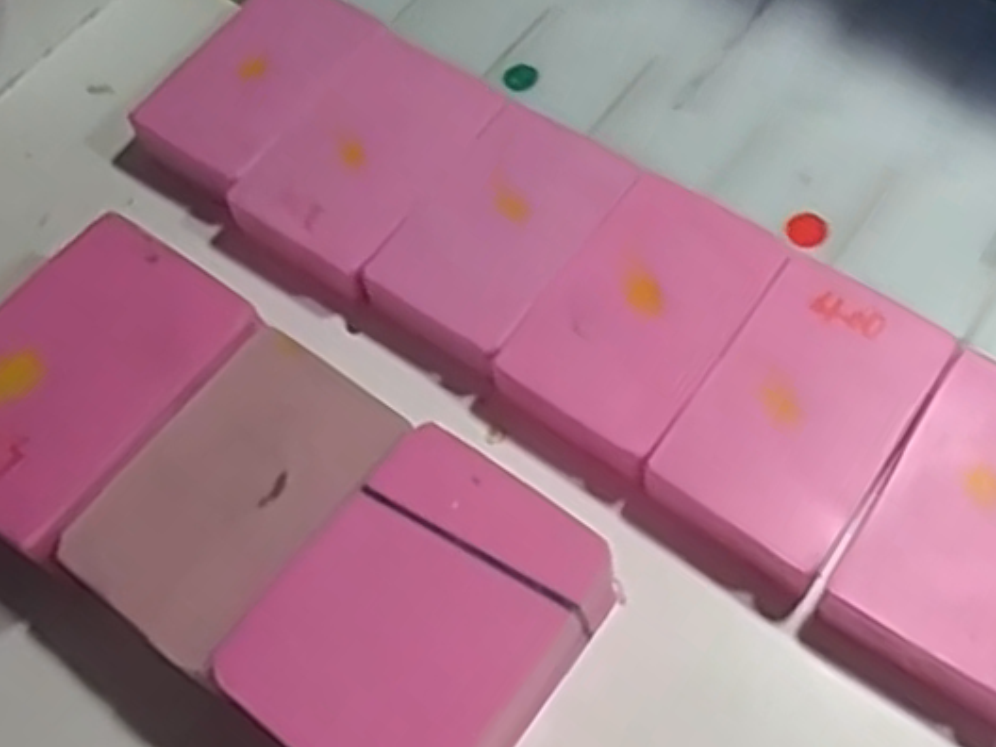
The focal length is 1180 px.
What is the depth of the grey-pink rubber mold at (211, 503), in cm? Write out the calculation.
Opposite edges: (330, 364), (126, 620)
Actual size ≈ 7.4 cm
Size in the image = √((330 − 126)² + (620 − 364)²) = 327 px
Depth = focal length × actual size ÷ size in the image = 1180 × 7.4 ÷ 327 = 26.7 cm
